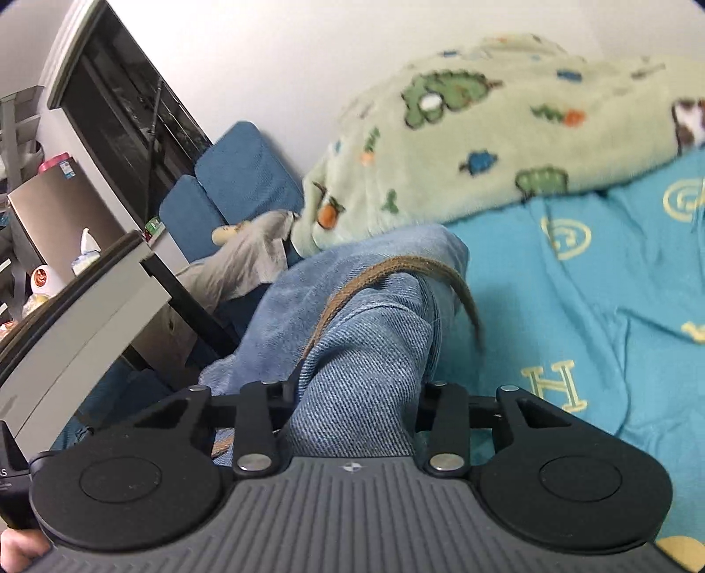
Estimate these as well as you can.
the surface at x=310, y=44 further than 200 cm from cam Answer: No.
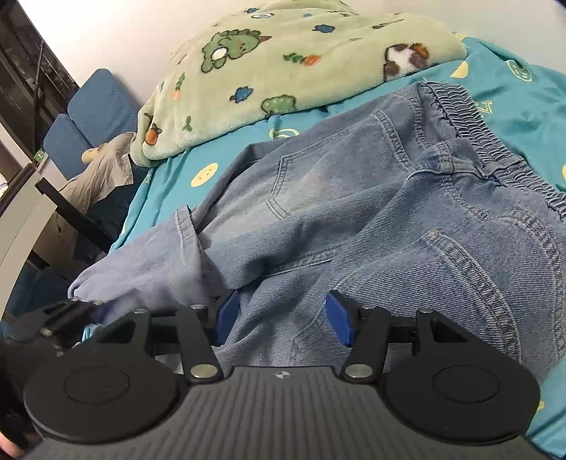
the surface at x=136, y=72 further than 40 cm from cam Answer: Yes.
